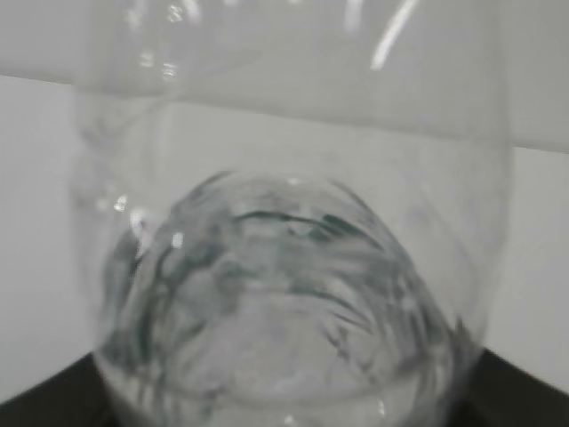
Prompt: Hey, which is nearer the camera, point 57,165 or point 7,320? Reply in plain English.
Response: Going with point 7,320.

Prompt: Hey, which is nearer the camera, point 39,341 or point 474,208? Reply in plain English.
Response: Going with point 39,341.

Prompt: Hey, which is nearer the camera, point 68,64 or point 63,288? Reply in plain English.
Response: Going with point 63,288.

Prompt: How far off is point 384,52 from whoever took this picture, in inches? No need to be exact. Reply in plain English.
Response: 16 in or so.

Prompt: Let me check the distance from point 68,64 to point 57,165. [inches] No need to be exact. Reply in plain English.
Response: Somewhere around 7 in.

